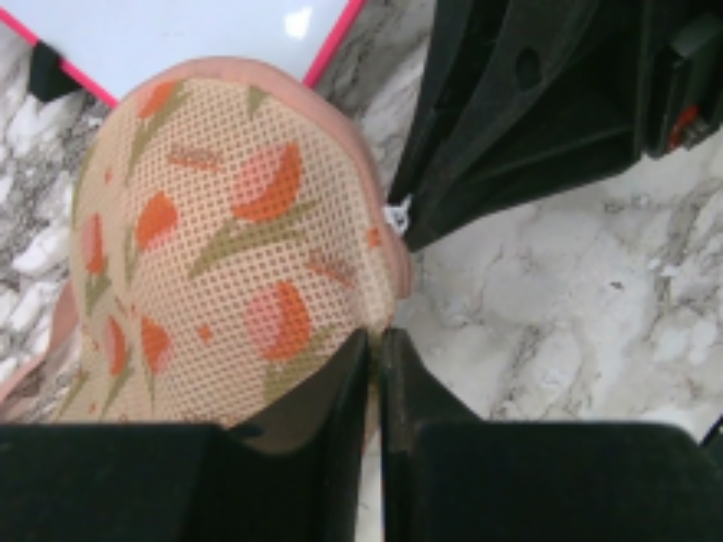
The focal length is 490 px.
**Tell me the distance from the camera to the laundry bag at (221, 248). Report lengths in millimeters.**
around 160 millimetres

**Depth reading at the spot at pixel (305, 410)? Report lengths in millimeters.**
around 84 millimetres

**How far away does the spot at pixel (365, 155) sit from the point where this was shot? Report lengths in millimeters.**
around 153 millimetres

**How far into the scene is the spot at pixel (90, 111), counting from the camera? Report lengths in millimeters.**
around 312 millimetres

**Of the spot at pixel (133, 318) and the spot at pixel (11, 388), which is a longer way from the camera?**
the spot at pixel (11, 388)

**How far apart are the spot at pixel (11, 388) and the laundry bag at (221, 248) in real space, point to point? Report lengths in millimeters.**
around 217 millimetres

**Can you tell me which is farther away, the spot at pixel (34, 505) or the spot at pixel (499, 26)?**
the spot at pixel (499, 26)

